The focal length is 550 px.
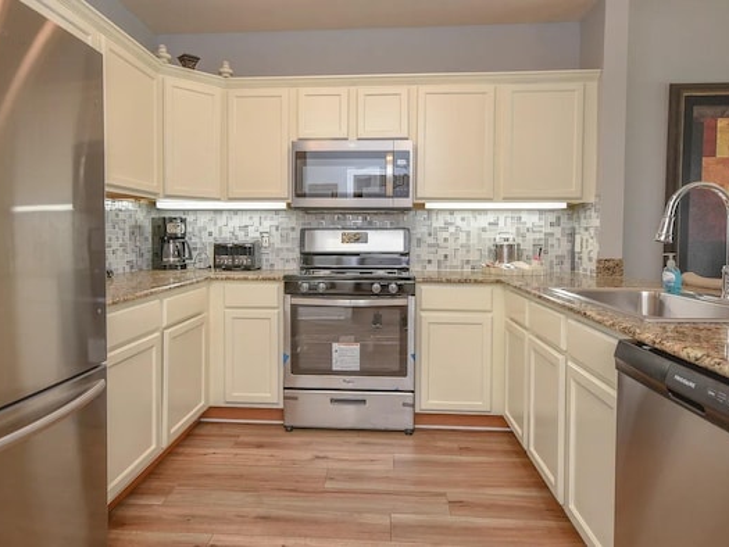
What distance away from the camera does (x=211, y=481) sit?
2445 mm

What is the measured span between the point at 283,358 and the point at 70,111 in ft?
6.57

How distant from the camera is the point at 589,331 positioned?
1.83 metres

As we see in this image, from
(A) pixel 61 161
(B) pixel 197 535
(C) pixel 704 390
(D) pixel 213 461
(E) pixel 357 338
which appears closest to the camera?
(C) pixel 704 390

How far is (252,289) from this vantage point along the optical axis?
3188 millimetres

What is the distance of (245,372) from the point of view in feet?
10.5

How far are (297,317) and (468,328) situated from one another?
3.23ft

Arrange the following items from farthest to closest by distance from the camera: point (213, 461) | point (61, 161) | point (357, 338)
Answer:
point (357, 338)
point (213, 461)
point (61, 161)

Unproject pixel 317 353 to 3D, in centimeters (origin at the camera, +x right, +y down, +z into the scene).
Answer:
(-28, 46, 316)

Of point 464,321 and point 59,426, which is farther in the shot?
point 464,321

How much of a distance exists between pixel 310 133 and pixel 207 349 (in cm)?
146

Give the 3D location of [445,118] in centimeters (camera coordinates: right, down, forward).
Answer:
(49, -95, 338)

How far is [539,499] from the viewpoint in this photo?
235 centimetres

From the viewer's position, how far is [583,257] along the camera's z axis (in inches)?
138

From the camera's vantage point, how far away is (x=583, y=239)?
3517 mm

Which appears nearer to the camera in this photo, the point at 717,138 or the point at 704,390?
the point at 704,390

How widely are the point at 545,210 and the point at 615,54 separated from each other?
39.2 inches

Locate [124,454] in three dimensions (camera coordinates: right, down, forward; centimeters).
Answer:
(-96, 72, 214)

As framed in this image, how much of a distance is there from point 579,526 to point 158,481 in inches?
68.6

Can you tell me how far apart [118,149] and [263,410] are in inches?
65.8

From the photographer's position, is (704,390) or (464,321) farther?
(464,321)

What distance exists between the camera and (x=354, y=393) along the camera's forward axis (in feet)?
10.3

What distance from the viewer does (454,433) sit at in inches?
124
